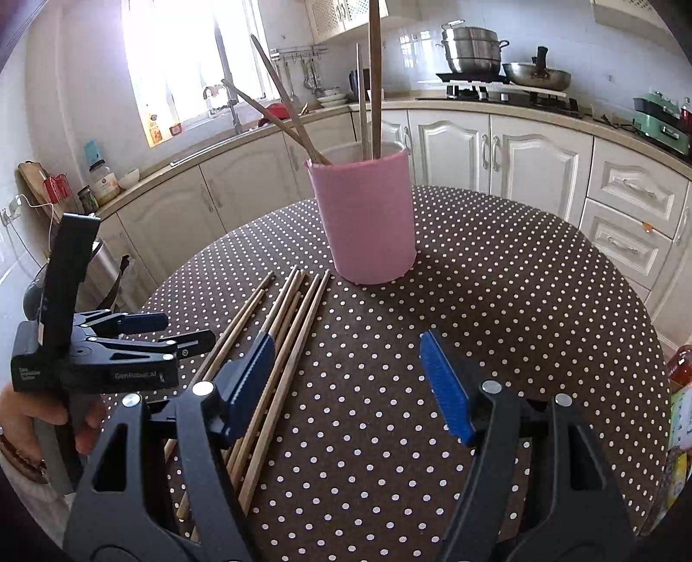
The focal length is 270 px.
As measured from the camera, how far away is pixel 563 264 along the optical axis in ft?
0.69

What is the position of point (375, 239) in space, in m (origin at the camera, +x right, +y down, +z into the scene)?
(0.023, -0.025, 0.220)

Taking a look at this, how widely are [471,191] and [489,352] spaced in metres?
0.28

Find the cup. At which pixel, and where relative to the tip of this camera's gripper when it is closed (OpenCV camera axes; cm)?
(366, 216), offset (1.4, -7.7, 7.7)

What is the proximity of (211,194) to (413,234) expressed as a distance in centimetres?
114.7

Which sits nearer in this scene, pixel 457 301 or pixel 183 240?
pixel 457 301

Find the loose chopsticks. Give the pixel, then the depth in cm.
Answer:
[286, 351], 19.8 cm

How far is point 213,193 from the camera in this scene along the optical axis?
110.9 cm

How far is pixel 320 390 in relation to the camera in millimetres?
172

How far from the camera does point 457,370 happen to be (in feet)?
0.25

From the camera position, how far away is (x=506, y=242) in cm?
25.6

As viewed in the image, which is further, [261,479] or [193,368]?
[193,368]

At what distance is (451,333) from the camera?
188 mm

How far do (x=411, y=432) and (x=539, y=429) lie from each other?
0.10 meters

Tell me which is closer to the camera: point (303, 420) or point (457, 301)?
point (303, 420)

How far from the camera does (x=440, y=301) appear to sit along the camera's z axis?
0.21 m

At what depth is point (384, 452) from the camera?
0.423 feet

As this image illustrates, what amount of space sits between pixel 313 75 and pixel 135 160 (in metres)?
1.43

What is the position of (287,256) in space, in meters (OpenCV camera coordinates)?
(-0.071, -0.015, 0.315)
